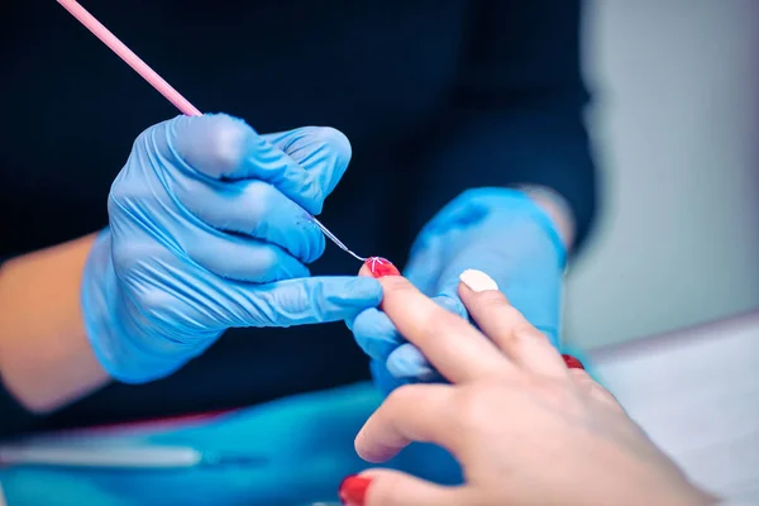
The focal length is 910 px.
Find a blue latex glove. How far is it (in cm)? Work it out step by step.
Pixel: (213, 242)
Endpoints: (91, 338), (347, 141)
Size in the image = sqrt((347 - 91)^2 + (338 - 141)^2) = 323 px
True size ≈ 13.5 cm
Distance = focal length * true size / size in the image = 910 * 13.5 / 323 = 38.0 cm
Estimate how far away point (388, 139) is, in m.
0.527
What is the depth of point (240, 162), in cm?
36.1
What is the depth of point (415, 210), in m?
0.557
